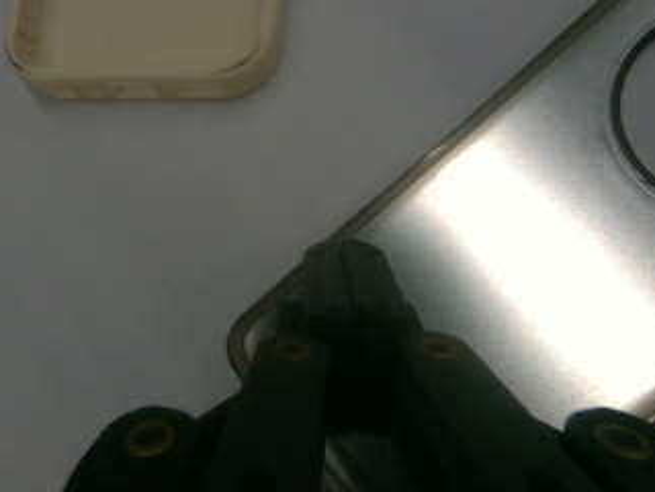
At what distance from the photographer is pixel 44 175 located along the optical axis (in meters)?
0.127

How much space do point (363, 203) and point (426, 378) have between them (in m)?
0.060

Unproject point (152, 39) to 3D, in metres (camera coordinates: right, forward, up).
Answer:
(-0.052, 0.128, 0.061)

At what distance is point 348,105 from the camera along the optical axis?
0.120 metres

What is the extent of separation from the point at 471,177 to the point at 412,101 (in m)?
0.025

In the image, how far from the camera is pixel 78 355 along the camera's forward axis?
118mm

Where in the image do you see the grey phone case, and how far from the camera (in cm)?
(522, 247), 11.0 cm

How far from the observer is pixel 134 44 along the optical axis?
12.9 centimetres

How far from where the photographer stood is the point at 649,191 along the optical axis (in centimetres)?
10.9

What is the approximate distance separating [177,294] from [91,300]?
2.6 centimetres

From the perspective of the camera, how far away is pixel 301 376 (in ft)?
0.208

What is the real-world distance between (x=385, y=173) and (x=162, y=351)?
75 millimetres

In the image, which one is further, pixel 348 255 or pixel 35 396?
pixel 35 396

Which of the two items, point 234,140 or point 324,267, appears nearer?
point 324,267

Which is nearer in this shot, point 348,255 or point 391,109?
point 348,255

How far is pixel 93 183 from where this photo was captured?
0.409 ft

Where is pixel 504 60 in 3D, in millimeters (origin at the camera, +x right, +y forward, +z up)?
(46, 118, 48)

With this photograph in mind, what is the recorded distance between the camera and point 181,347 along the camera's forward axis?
0.115 metres
